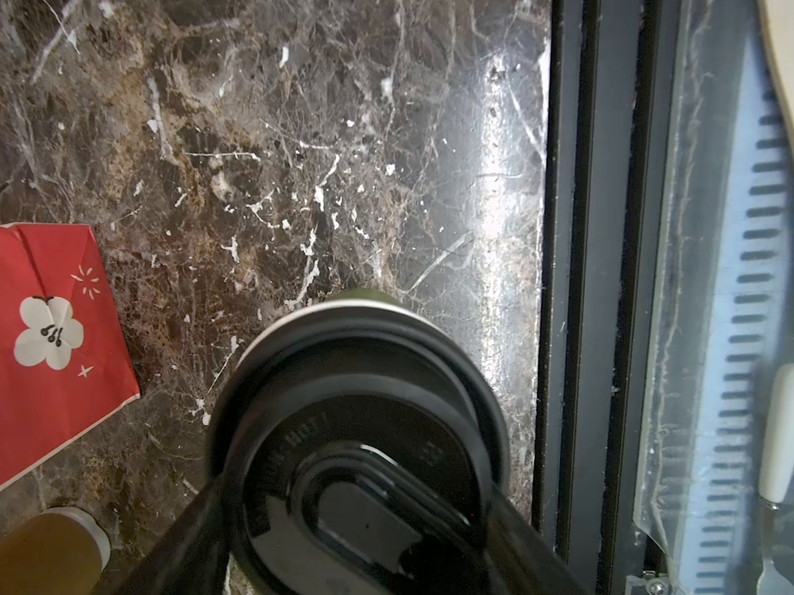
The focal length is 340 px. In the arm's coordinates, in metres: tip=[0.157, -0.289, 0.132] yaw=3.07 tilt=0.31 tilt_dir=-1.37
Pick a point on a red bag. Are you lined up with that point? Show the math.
Red bag: pixel (2, 368)
Where the gripper would land: (349, 493)
Offset right in the picture ≈ -0.155 m
Offset up in the picture ≈ 0.016 m
Picture right, in the arm's axes = (cos(yaw), sin(yaw)) = (cos(3.07), sin(3.07)) = (-0.997, 0.072)
Picture up, in the arm's axes = (-sin(yaw), cos(yaw)) = (-0.072, -0.997)
Move = offset right × picture right + offset up × picture up = -0.155 × (-0.997, 0.072) + 0.016 × (-0.072, -0.997) = (0.153, -0.027) m
Target = tip + move = (0.157, -0.289) + (0.153, -0.027) = (0.310, -0.316) m
Distance to move = √(0.153² + (-0.027)²) = 0.155 m
Lined up (within 0.02 m)? 0.155 ≥ 0.02, so no
